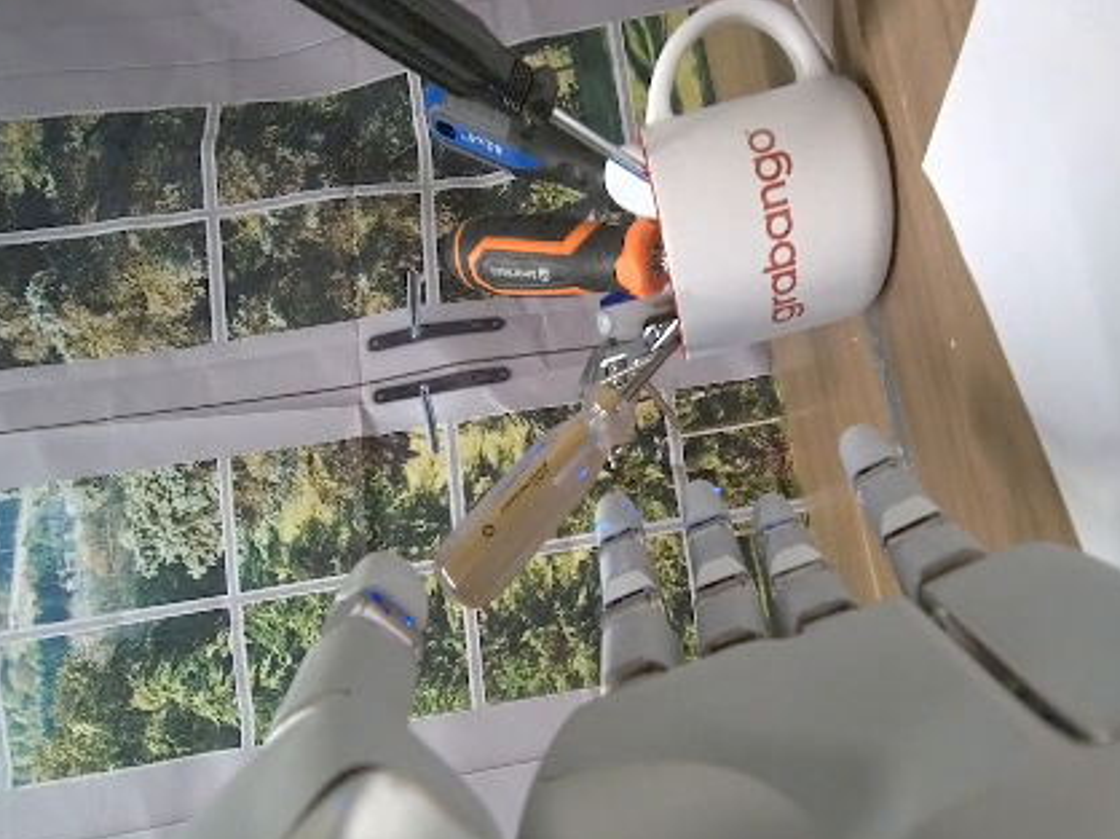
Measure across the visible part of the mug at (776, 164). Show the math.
Real size: about 8.8 cm
Opposite edges: (654, 188), (885, 144)
Apparent size = sqrt((885 - 654)^2 + (188 - 144)^2) = 235 px
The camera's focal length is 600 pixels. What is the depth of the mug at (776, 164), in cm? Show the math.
Depth = focal length * real size / apparent size = 600 * 8.8 / 235 = 22.5 cm
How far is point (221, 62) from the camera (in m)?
0.594
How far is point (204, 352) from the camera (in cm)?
54.1
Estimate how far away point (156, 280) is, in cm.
54.8
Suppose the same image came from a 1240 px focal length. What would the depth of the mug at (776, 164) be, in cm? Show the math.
Depth = focal length * real size / apparent size = 1240 * 8.8 / 235 = 46.4 cm
